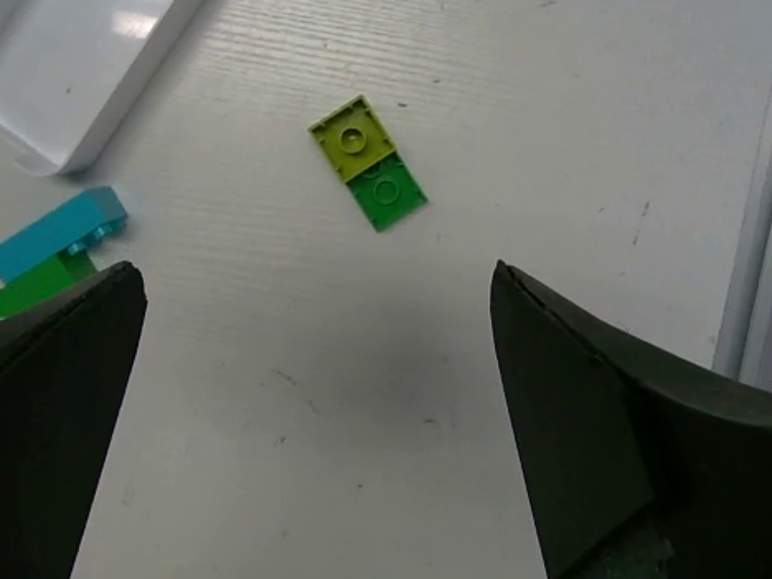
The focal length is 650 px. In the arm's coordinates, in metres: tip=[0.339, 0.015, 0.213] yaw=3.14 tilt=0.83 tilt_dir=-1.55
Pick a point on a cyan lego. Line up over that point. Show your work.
Cyan lego: at (91, 216)
Where the gripper would land: (343, 216)
Gap right in the picture ≈ -0.125 m
Gap up in the picture ≈ 0.001 m
Picture right, in the arm's axes = (cos(yaw), sin(yaw)) = (cos(3.14), sin(3.14)) = (-1.000, 0.002)
Picture up, in the arm's axes = (-sin(yaw), cos(yaw)) = (-0.002, -1.000)
Move = gap right · picture right + gap up · picture up = -0.125 · (-1.000, 0.002) + 0.001 · (-0.002, -1.000) = (0.125, -0.001) m
Target = tip + move = (0.339, 0.015) + (0.125, -0.001) = (0.464, 0.014) m
Distance to move = √(0.125² + (-0.001)²) = 0.125 m
Already lined up (within 0.02 m)? 0.125 ≥ 0.02, so no
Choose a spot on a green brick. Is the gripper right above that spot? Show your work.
Green brick: at (385, 188)
Where the gripper would land: (343, 216)
Gap right in the picture ≈ 0.022 m
Gap up in the picture ≈ 0.016 m
Picture right, in the arm's axes = (cos(yaw), sin(yaw)) = (cos(3.14), sin(3.14)) = (-1.000, 0.002)
Picture up, in the arm's axes = (-sin(yaw), cos(yaw)) = (-0.002, -1.000)
Move = gap right · picture right + gap up · picture up = 0.022 · (-1.000, 0.002) + 0.016 · (-0.002, -1.000) = (-0.022, -0.016) m
Target = tip + move = (0.339, 0.015) + (-0.022, -0.016) = (0.317, -0.001) m
Distance to move = √((-0.022)² + (-0.016)²) = 0.027 m
Lined up (within 0.02 m)? 0.027 ≥ 0.02, so no
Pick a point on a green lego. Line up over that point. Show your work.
Green lego: at (352, 137)
Where the gripper would land: (343, 216)
Gap right in the picture ≈ 0.005 m
Gap up in the picture ≈ 0.042 m
Picture right, in the arm's axes = (cos(yaw), sin(yaw)) = (cos(3.14), sin(3.14)) = (-1.000, 0.002)
Picture up, in the arm's axes = (-sin(yaw), cos(yaw)) = (-0.002, -1.000)
Move = gap right · picture right + gap up · picture up = 0.005 · (-1.000, 0.002) + 0.042 · (-0.002, -1.000) = (-0.005, -0.042) m
Target = tip + move = (0.339, 0.015) + (-0.005, -0.042) = (0.334, -0.027) m
Distance to move = √((-0.005)² + (-0.042)²) = 0.042 m
Already lined up (within 0.02 m)? 0.042 ≥ 0.02, so no
